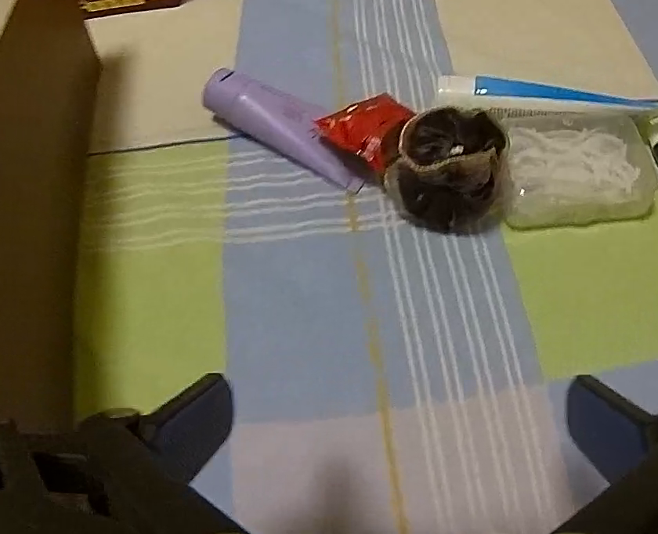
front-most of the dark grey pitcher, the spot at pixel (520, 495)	Can't see any dark grey pitcher
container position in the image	(14, 179)
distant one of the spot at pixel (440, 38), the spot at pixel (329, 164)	spot at pixel (440, 38)
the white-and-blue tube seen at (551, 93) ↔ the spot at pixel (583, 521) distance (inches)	11.5
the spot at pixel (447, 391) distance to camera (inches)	10.1
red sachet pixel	(366, 128)
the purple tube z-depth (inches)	12.6
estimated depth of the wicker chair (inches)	Not in frame
